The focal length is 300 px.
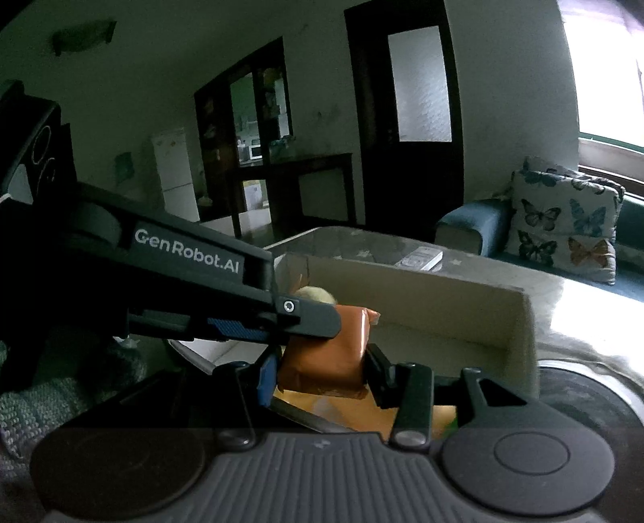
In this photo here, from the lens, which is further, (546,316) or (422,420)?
(546,316)

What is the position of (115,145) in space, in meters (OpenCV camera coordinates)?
(-2.869, -1.861, 3.174)

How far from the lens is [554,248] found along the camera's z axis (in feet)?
3.506

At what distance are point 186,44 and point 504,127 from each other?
4136mm

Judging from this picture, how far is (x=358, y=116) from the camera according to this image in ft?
6.968

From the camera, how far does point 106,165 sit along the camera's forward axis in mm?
3180

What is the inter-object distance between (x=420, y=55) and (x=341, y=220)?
164.4 centimetres

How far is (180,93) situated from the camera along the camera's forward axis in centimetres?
352.0

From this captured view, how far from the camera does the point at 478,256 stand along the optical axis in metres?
0.473

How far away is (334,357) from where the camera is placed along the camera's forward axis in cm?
12.3

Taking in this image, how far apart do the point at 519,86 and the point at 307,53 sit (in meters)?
1.833

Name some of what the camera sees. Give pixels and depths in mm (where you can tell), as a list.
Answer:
- box (519,318)
- orange-brown packet (326,354): 124 mm

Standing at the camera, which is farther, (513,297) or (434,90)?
(434,90)

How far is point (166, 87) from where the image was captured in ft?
10.921

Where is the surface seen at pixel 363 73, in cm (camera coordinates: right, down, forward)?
(34.4, -161.2, 195.1)

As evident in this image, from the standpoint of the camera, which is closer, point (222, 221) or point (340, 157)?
point (340, 157)

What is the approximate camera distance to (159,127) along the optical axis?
351.3 cm

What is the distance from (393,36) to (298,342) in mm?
2692
